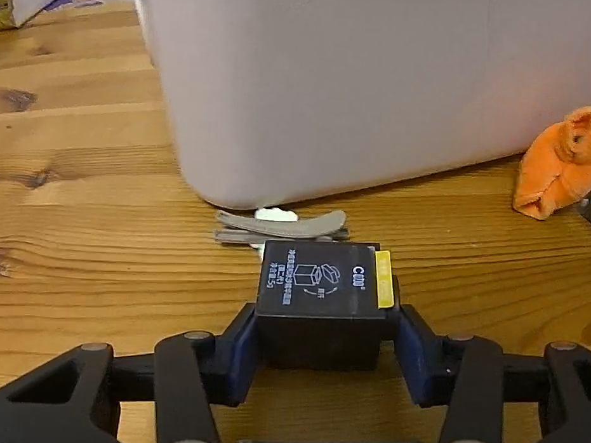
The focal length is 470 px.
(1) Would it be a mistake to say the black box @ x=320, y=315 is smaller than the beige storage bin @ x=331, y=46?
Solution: no
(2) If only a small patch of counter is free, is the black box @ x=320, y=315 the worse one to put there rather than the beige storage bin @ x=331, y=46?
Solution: no
